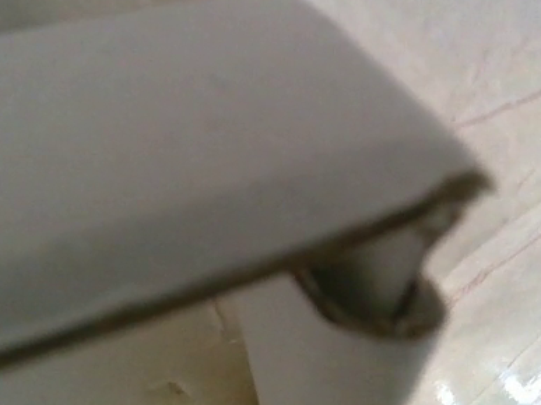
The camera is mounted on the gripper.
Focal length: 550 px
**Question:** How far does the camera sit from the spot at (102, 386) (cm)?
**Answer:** 6.5 cm.

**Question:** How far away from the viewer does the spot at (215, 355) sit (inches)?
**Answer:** 2.7 in.

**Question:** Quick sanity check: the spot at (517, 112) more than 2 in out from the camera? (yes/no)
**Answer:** Yes.

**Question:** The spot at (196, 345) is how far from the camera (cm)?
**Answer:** 6.7 cm.

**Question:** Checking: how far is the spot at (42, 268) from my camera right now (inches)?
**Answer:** 1.5 in.

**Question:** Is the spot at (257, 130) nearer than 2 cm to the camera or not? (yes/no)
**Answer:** No.

